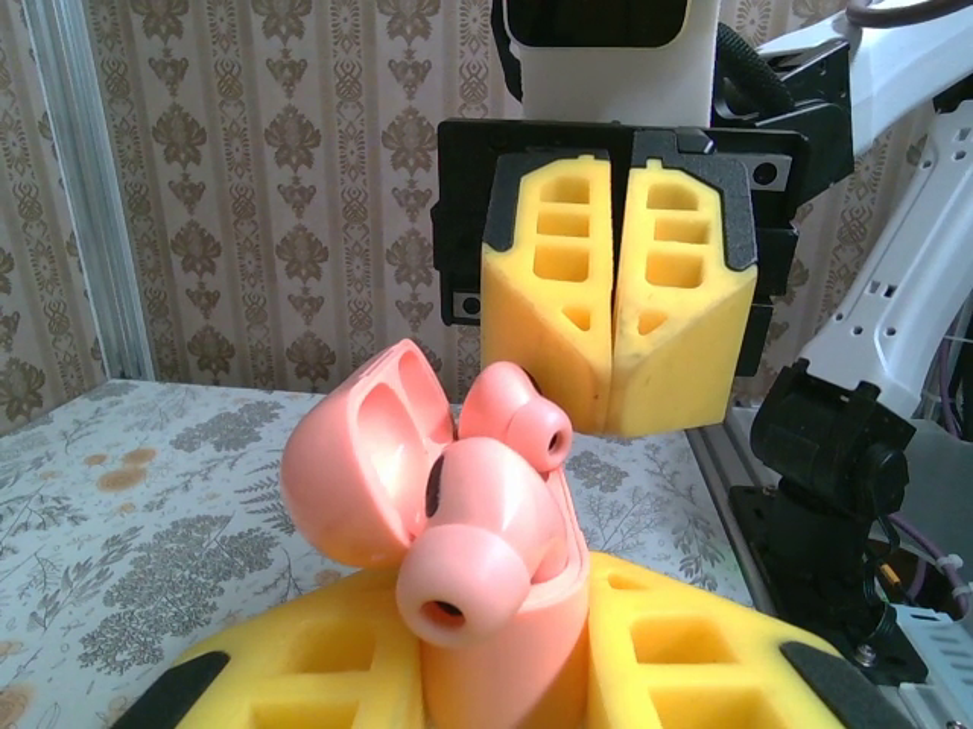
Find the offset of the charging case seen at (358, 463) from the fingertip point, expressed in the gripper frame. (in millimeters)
15 mm to the left, 37 mm up, 20 mm back.

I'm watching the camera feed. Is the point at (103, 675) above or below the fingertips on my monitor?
Below.

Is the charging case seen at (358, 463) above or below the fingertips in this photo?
Above.

